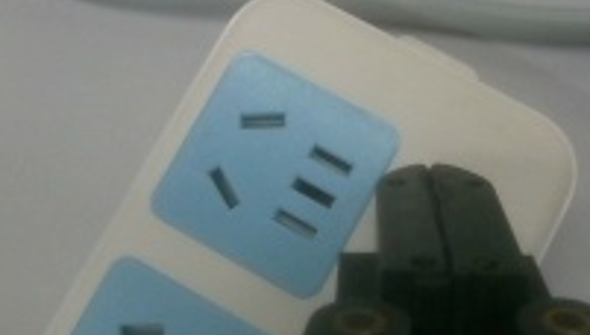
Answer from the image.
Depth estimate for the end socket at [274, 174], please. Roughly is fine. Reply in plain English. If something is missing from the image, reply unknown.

The end socket at [274, 174] sits about 11 cm away.

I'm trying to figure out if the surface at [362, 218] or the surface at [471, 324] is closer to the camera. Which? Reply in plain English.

Should be the surface at [471, 324].

